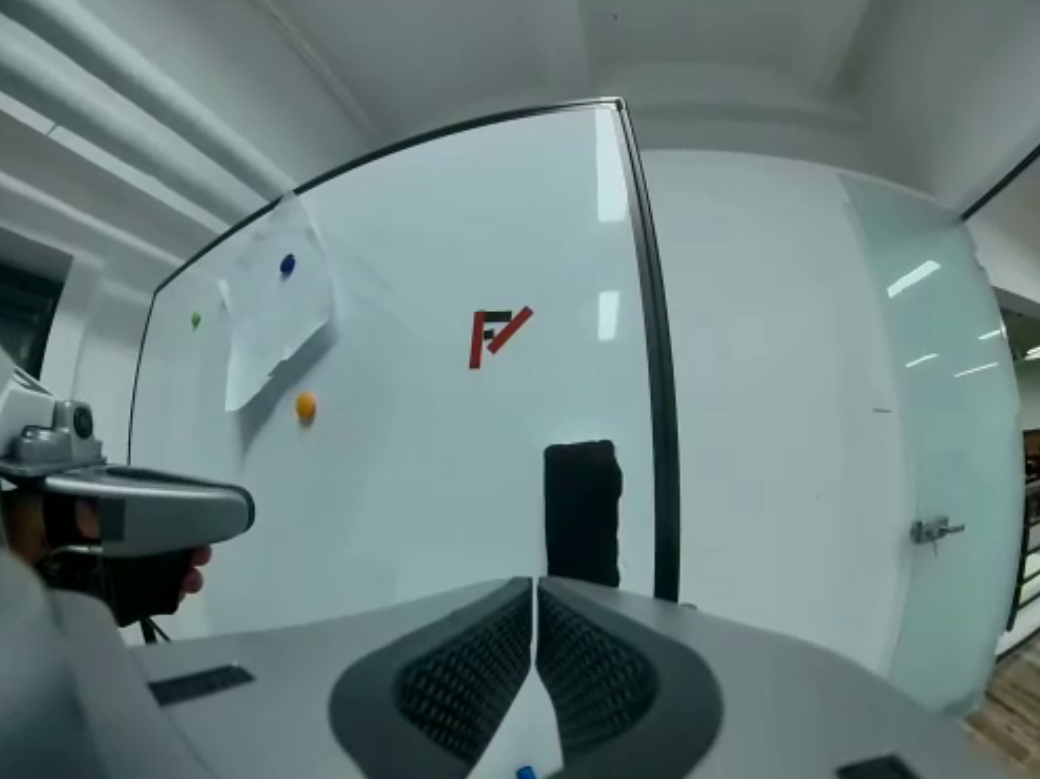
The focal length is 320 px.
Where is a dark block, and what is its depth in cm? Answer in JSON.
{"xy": [580, 514], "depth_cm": 24.7}
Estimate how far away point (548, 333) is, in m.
0.274
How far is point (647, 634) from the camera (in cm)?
6.3
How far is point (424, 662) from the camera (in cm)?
5.7
